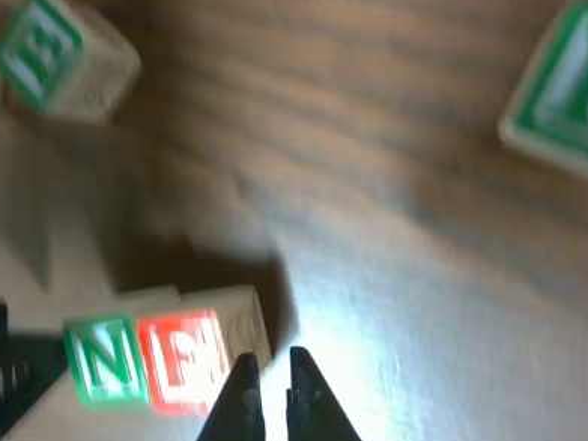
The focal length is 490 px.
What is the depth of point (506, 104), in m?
0.135
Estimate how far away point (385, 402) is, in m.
0.155
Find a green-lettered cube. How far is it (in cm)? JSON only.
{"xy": [100, 339], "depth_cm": 15.7}
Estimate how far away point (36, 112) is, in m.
0.198
